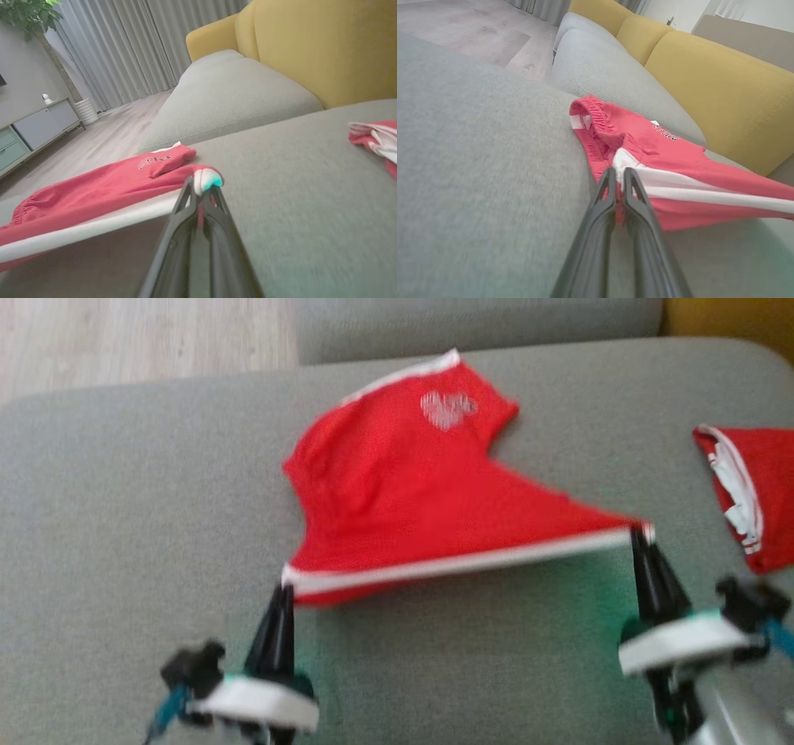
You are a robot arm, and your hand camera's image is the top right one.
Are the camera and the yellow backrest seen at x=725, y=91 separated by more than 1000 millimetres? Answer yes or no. No
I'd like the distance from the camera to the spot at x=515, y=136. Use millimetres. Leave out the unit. 201
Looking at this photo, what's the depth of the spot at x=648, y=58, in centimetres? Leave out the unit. 154.6
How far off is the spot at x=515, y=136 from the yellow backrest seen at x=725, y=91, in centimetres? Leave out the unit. 85.4
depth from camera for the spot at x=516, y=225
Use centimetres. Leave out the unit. 13.7
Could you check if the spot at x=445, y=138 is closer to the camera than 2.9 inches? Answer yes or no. No
